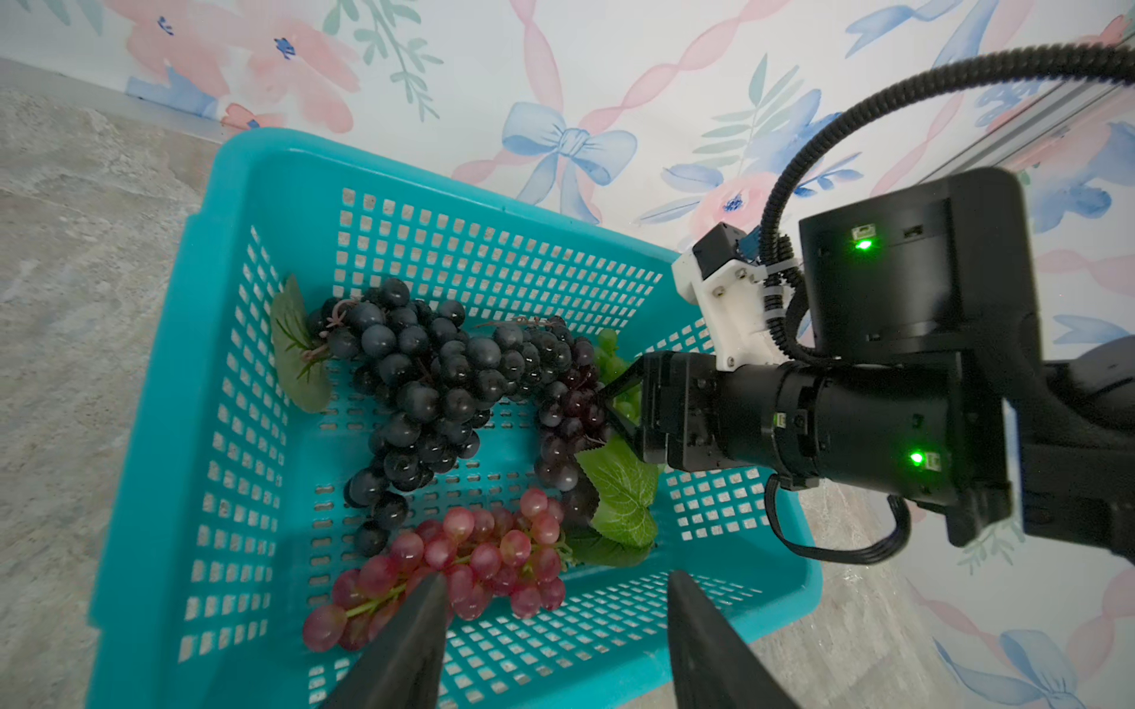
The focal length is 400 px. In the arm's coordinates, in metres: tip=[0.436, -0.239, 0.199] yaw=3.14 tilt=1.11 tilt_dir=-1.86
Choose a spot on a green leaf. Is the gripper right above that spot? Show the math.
Green leaf: pixel (624, 478)
Going straight down, the gripper lands at: (403, 613)
Offset right in the picture ≈ 0.115 m
Offset up in the picture ≈ 0.072 m
Picture right, in the arm's axes = (cos(yaw), sin(yaw)) = (cos(3.14), sin(3.14)) = (-1.000, 0.002)
Picture up, in the arm's axes = (-sin(yaw), cos(yaw)) = (-0.002, -1.000)
Move = offset right × picture right + offset up × picture up = 0.115 × (-1.000, 0.002) + 0.072 × (-0.002, -1.000) = (-0.115, -0.072) m
Target = tip + move = (0.436, -0.239) + (-0.115, -0.072) = (0.321, -0.311) m
Length of the move = √((-0.115)² + (-0.072)²) = 0.136 m
Lined up (within 0.02 m)? 0.136 ≥ 0.02, so no
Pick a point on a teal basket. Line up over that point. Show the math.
Teal basket: pixel (234, 525)
Going straight down, the gripper lands at: (403, 613)
Offset right in the picture ≈ -0.084 m
Offset up in the picture ≈ 0.026 m
Picture right, in the arm's axes = (cos(yaw), sin(yaw)) = (cos(3.14), sin(3.14)) = (-1.000, 0.002)
Picture up, in the arm's axes = (-sin(yaw), cos(yaw)) = (-0.002, -1.000)
Move = offset right × picture right + offset up × picture up = -0.084 × (-1.000, 0.002) + 0.026 × (-0.002, -1.000) = (0.084, -0.026) m
Target = tip + move = (0.436, -0.239) + (0.084, -0.026) = (0.520, -0.265) m
Length of the move = √(0.084² + (-0.026)²) = 0.088 m
Lined up before moving (within 0.02 m)? 0.088 ≥ 0.02, so no
